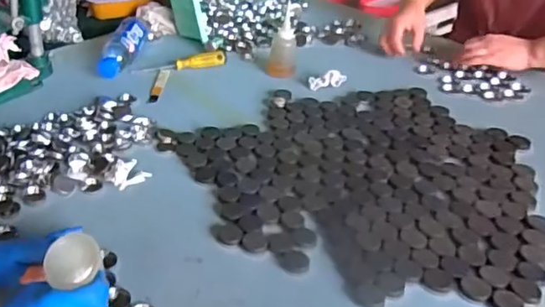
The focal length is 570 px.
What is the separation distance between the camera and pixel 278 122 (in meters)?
1.05

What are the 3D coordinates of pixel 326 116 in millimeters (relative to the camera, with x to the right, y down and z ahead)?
(92, -70, 1075)

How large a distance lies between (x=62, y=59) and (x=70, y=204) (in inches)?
18.84

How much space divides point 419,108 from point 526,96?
9.09 inches

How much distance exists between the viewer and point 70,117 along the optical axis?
100.8 cm

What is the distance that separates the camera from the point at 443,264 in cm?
80.3

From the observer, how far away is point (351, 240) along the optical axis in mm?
818

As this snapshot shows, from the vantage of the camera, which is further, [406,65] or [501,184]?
[406,65]

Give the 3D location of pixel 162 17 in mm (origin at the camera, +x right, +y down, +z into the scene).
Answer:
(-265, -328, 1344)

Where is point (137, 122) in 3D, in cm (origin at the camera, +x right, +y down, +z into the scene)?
(-24.3, -5.4, 101.7)

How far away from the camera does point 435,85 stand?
1.21 m

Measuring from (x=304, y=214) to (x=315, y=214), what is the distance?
15 millimetres

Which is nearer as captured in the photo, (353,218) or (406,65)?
(353,218)

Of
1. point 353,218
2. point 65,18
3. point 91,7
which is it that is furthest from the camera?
point 91,7

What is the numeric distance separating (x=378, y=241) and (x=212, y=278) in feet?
0.76

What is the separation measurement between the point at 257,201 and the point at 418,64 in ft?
1.94

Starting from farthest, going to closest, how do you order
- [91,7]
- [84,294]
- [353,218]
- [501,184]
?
1. [91,7]
2. [501,184]
3. [353,218]
4. [84,294]

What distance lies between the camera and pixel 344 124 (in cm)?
105.4

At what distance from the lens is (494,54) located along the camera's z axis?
3.983 feet

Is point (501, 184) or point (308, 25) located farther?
point (308, 25)

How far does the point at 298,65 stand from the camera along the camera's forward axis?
123.0 centimetres

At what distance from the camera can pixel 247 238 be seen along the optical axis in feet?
2.65

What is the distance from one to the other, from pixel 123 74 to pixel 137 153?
0.880ft
